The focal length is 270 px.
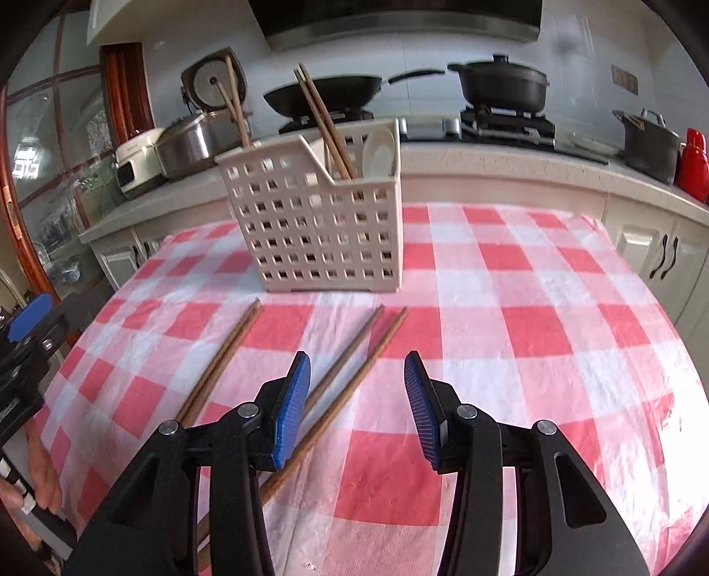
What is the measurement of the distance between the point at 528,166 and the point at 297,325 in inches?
15.83

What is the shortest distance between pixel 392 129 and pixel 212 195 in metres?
0.393

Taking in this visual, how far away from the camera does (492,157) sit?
0.338 m

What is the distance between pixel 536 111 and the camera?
0.432 meters

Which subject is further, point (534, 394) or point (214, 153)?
point (214, 153)

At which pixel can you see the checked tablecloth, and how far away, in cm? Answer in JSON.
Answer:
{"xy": [509, 310], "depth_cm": 21.3}

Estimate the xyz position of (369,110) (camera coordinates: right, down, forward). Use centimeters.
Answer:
(4.8, -64.4, 80.9)

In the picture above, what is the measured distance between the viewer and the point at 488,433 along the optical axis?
64 mm

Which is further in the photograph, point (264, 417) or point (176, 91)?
point (176, 91)

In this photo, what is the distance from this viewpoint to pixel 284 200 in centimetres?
20.9

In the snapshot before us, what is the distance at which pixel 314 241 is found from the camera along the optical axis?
0.754 ft

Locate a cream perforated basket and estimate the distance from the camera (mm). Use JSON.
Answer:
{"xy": [317, 222], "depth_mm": 219}

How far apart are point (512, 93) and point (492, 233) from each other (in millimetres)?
407

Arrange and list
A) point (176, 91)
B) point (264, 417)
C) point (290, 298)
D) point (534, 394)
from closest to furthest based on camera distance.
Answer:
point (264, 417), point (534, 394), point (290, 298), point (176, 91)

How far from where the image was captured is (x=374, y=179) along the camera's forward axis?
0.617ft

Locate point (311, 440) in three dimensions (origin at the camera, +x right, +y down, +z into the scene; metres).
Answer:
(-0.027, 0.089, 0.148)

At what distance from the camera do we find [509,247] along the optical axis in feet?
0.956

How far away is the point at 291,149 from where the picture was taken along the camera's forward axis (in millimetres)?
179

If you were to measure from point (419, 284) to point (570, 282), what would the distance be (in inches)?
6.77
